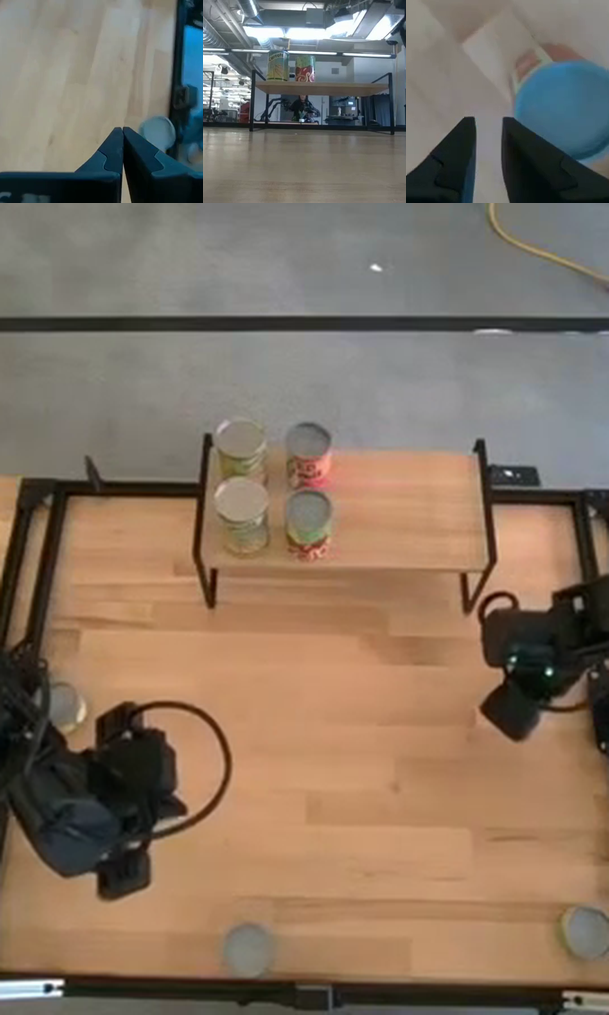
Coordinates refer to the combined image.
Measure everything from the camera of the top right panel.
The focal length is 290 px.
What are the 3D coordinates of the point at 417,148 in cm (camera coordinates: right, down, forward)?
(-7.8, 4.1, 24.3)

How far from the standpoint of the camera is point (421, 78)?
0.221 m

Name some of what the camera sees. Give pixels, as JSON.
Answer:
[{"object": "reddish label", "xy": [527, 63]}]

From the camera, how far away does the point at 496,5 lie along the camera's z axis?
0.205 metres

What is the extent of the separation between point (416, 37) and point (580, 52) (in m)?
0.123

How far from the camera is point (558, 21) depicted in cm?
21.0

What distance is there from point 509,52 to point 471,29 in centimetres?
3.3

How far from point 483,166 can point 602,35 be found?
0.139 metres

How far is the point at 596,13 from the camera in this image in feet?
0.687

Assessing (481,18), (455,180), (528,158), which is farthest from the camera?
(481,18)

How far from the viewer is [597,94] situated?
6.77 inches

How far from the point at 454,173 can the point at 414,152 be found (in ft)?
0.643

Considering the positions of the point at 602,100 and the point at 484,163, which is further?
the point at 484,163

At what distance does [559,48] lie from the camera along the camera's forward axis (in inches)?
8.55

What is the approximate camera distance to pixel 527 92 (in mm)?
169

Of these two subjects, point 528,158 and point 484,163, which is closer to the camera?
point 528,158

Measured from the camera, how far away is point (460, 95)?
227 millimetres

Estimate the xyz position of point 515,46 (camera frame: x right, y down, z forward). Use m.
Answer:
(0.005, -0.041, 0.215)
